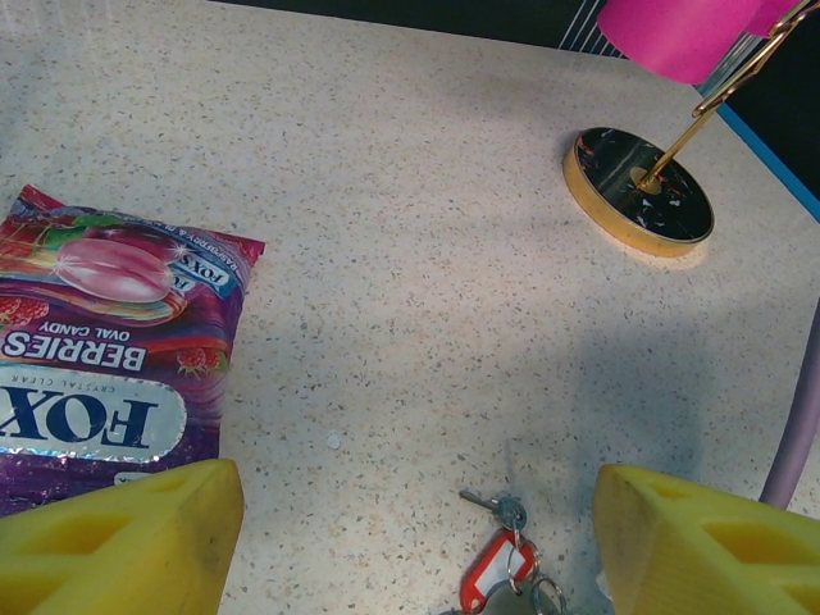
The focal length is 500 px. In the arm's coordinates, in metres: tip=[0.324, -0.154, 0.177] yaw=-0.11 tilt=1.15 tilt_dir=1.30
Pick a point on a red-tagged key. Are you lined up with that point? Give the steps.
Red-tagged key: at (500, 564)
Where the gripper would land if lowered vertically: (291, 596)
Gap right in the picture ≈ 0.102 m
Gap up in the picture ≈ 0.019 m
Picture right, in the arm's axes = (cos(yaw), sin(yaw)) = (cos(-0.11), sin(-0.11)) = (0.994, -0.110)
Picture up, in the arm's axes = (-sin(yaw), cos(yaw)) = (0.110, 0.994)
Move = gap right × picture right + gap up × picture up = 0.102 × (0.994, -0.110) + 0.019 × (0.110, 0.994) = (0.103, 0.008) m
Target = tip + move = (0.324, -0.154) + (0.103, 0.008) = (0.427, -0.146) m
Length of the move = √(0.103² + 0.008²) = 0.103 m
Lined up (within 0.02 m)? 0.103 ≥ 0.02, so no
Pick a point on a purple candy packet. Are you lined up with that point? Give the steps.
Purple candy packet: at (109, 346)
Where the gripper would land if lowered vertically: (291, 596)
Gap right in the picture ≈ -0.099 m
Gap up in the picture ≈ 0.089 m
Picture right, in the arm's axes = (cos(yaw), sin(yaw)) = (cos(-0.11), sin(-0.11)) = (0.994, -0.110)
Picture up, in the arm's axes = (-sin(yaw), cos(yaw)) = (0.110, 0.994)
Move = gap right × picture right + gap up × picture up = -0.099 × (0.994, -0.110) + 0.089 × (0.110, 0.994) = (-0.089, 0.099) m
Target = tip + move = (0.324, -0.154) + (-0.089, 0.099) = (0.235, -0.055) m
Length of the move = √((-0.089)² + 0.099²) = 0.133 m
Lined up (within 0.02 m)? 0.133 ≥ 0.02, so no
